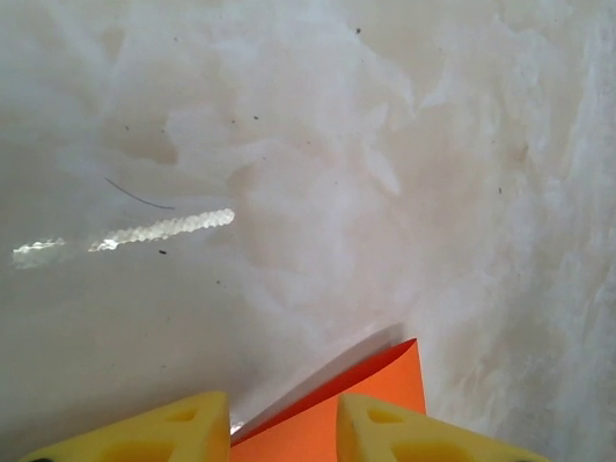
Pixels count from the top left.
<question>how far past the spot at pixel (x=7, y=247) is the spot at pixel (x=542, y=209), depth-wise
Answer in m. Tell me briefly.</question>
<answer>0.133 meters behind.</answer>
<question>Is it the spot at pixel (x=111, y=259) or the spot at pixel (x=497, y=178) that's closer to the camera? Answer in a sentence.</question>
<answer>Pretty sure it's the spot at pixel (x=111, y=259).</answer>
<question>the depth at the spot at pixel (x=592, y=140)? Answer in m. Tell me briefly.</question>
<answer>Approximately 0.238 meters.</answer>
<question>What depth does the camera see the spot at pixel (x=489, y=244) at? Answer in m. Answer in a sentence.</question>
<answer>I'd estimate 0.170 meters.</answer>
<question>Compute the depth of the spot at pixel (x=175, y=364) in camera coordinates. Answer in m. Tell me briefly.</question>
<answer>0.087 meters from the camera.</answer>
